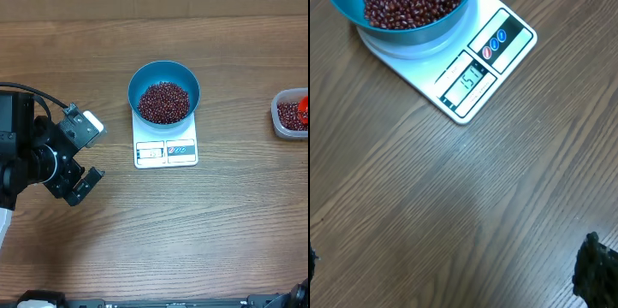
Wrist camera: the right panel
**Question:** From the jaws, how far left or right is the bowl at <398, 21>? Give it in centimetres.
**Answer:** That's 6 centimetres left.

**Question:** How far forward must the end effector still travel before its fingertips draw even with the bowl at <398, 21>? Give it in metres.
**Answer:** 0.28 metres more.

